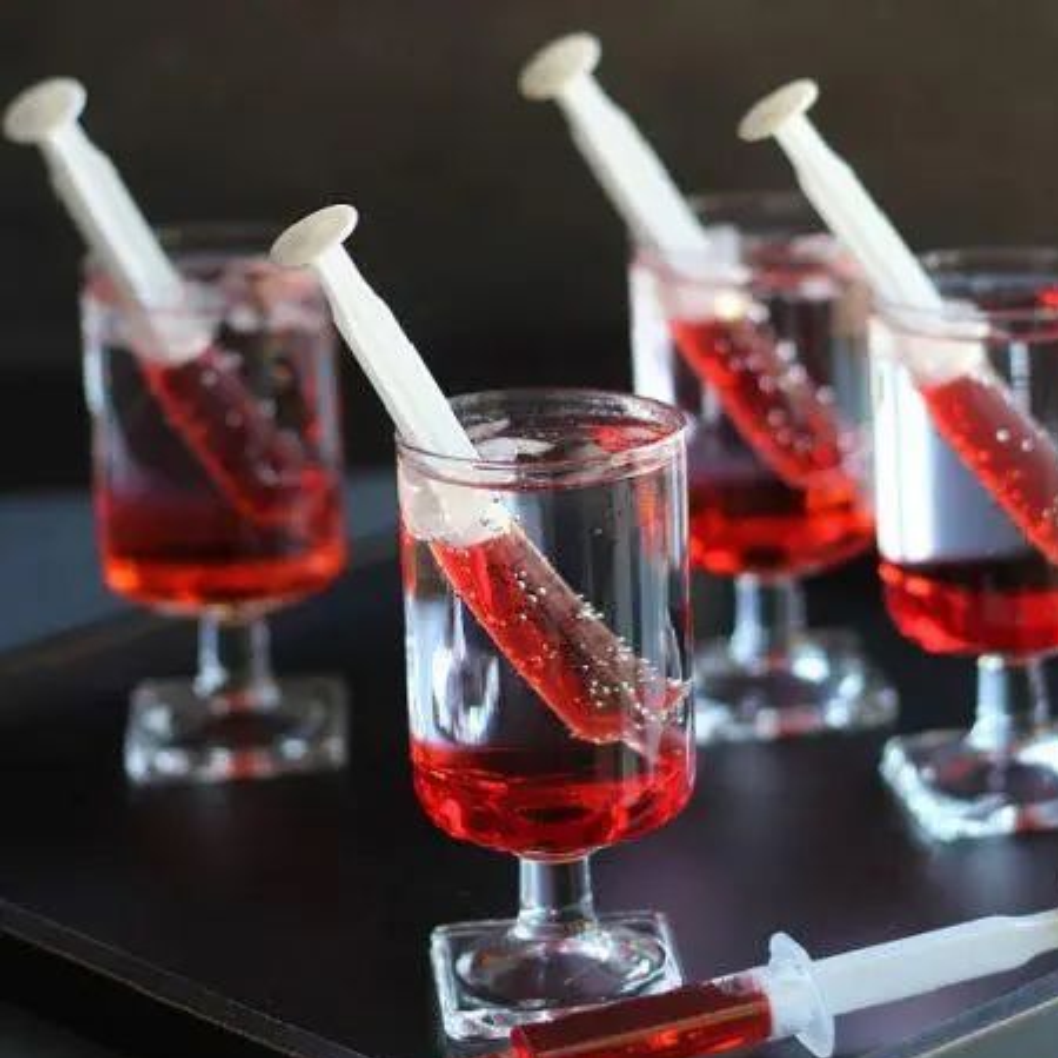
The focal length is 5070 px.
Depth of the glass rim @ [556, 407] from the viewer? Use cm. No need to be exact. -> 111
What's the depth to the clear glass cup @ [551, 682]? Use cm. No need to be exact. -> 109
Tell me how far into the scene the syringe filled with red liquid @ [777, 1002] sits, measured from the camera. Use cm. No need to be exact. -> 108
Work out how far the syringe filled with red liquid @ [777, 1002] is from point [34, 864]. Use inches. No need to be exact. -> 8
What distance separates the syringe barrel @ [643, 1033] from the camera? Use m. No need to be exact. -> 1.07
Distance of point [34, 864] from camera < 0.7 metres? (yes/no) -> No.
